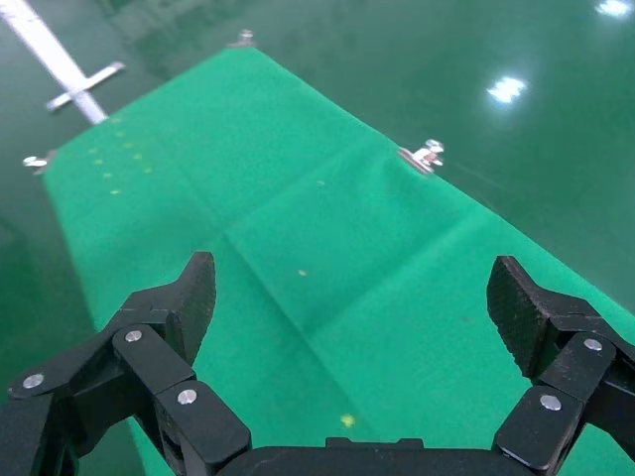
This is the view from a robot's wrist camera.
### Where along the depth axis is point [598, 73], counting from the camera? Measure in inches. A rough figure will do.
The depth is 26 in.

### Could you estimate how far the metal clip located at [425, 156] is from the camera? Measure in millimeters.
It's about 688 mm away.

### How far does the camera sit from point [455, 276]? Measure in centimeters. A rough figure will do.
Roughly 56 cm.

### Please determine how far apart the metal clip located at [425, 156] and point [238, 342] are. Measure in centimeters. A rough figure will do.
It's about 40 cm.

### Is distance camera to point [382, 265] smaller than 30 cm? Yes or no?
No

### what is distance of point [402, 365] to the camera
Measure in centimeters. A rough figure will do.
52 cm, roughly.

